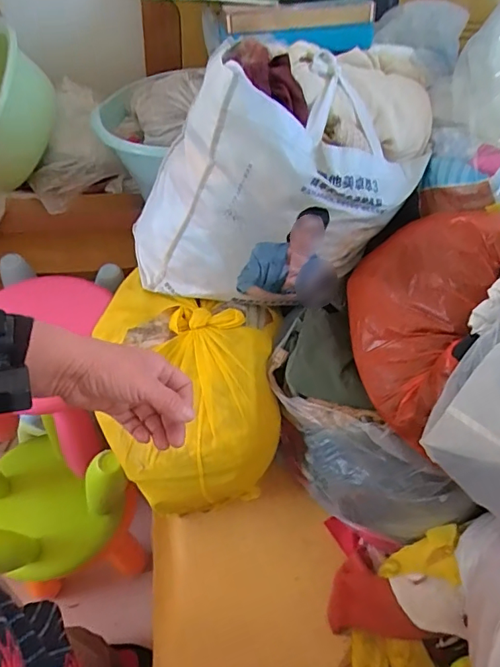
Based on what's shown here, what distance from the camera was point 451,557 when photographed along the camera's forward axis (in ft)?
2.030

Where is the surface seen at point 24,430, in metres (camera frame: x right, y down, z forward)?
(-0.495, 0.212, 1.088)

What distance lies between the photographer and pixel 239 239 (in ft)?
2.079

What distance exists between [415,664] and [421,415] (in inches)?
14.05

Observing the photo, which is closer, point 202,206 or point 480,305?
point 480,305

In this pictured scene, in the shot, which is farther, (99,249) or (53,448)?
(99,249)

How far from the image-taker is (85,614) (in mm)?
1136

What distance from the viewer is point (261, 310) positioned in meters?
0.745

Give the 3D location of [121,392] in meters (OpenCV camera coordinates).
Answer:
(-0.110, 0.050, 0.423)

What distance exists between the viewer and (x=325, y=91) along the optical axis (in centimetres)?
63.8

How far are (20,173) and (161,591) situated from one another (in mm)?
849

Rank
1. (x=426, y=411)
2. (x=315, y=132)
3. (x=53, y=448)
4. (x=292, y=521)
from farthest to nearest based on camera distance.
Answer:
(x=53, y=448)
(x=292, y=521)
(x=315, y=132)
(x=426, y=411)

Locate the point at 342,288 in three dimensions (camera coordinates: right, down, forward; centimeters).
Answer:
(13.7, -6.6, 73.3)

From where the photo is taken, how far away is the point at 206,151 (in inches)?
23.98

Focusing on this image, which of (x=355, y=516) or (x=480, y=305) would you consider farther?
(x=355, y=516)

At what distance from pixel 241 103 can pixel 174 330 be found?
1.042 feet

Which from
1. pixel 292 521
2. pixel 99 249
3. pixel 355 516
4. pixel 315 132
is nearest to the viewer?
pixel 315 132

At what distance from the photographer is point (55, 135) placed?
39.77 inches

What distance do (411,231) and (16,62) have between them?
75.2cm

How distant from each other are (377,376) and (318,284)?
189 mm

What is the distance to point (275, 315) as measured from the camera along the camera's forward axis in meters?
0.754

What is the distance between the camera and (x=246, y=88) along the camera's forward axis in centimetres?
53.5

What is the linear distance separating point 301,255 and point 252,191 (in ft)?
0.350
